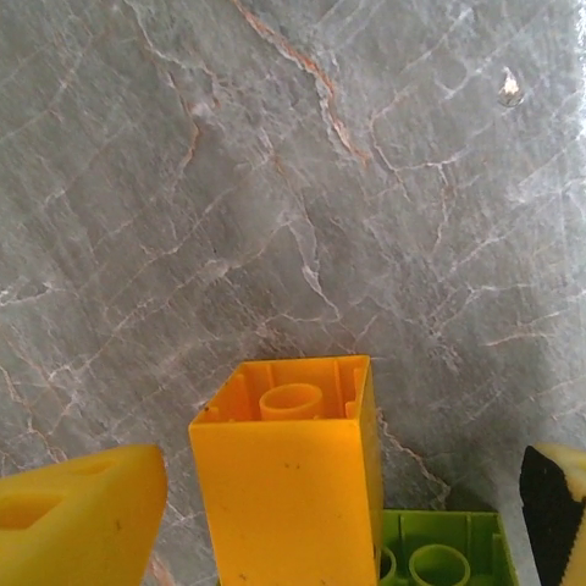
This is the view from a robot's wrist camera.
1. Starting at the upright orange brick @ (289, 482) in the picture, which direction, right or left, leads horizontally to the green brick @ (438, 549)?
1. left
2. right
2
2. Which edge of the image, right or left, should be trimmed inward to remove the green brick @ (438, 549) while keeping the upright orange brick @ (289, 482)?
1. right
2. left
1
